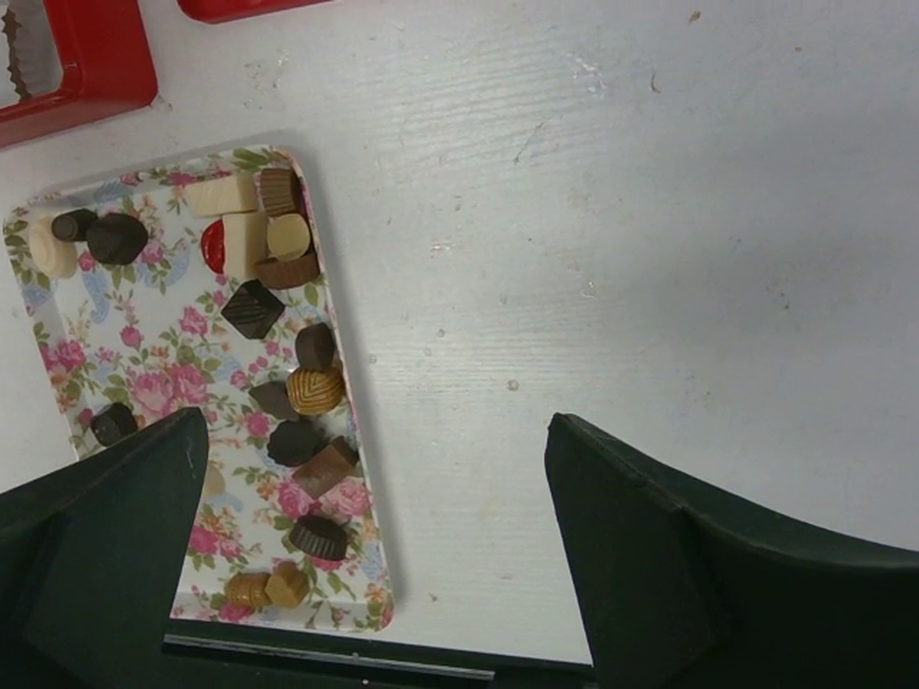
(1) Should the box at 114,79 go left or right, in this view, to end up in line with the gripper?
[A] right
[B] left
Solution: A
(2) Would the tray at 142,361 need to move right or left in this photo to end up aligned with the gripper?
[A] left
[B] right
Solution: B
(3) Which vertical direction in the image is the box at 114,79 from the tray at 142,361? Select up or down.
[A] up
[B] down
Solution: A
